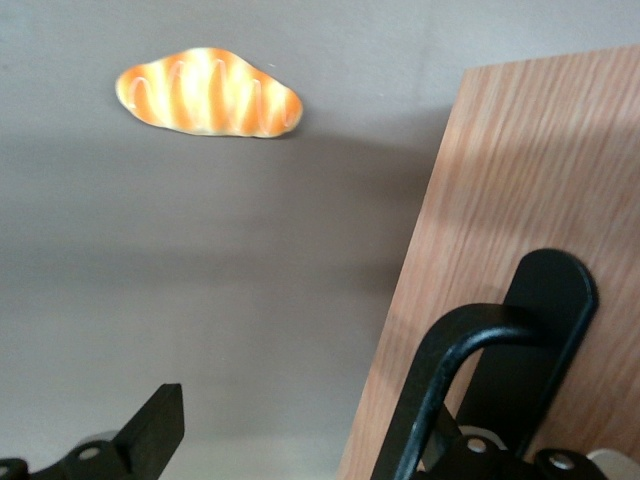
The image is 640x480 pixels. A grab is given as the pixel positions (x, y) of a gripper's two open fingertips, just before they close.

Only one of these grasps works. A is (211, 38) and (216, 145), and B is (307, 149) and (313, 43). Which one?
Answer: A

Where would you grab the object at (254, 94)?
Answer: [[212, 35], [217, 147]]

